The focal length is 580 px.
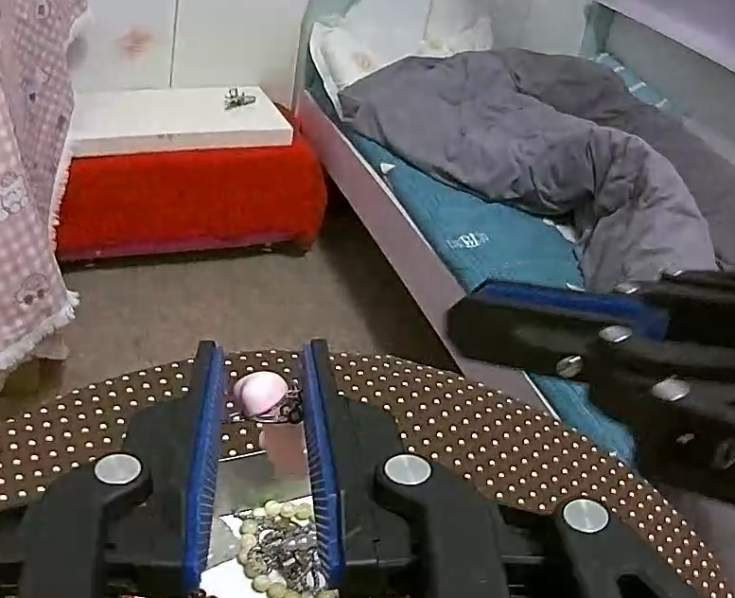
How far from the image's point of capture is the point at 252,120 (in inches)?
54.96

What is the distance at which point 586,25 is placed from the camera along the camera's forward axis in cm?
193.2

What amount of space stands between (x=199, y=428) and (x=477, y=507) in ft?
0.153

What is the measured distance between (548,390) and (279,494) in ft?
2.119

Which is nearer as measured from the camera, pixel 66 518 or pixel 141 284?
pixel 66 518

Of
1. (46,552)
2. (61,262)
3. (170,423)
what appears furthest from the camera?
(61,262)

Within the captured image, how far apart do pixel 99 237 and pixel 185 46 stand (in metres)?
0.580

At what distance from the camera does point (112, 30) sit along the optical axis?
1306mm

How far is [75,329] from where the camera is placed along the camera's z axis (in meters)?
1.249

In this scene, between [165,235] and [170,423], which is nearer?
[170,423]

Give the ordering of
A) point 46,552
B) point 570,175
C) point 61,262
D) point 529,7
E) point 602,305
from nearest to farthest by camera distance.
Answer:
point 46,552
point 602,305
point 570,175
point 61,262
point 529,7

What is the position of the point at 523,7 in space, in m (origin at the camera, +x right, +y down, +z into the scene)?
(0.570, -0.961, 1.774)

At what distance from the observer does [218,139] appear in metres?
1.338

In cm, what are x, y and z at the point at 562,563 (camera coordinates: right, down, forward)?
(2.8, 3.7, 7.2)

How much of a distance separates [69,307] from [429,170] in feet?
2.625

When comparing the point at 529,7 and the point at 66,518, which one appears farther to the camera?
the point at 529,7

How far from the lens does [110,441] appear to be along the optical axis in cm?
32.9

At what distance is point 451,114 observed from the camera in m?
1.342

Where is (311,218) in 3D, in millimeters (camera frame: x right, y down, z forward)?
(-150, -218, 1563)

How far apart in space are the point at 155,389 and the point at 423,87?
1230 millimetres

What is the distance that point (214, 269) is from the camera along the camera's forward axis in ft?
5.018

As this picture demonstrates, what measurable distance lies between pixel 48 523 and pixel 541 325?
0.118 m

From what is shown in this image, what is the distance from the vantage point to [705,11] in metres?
1.464
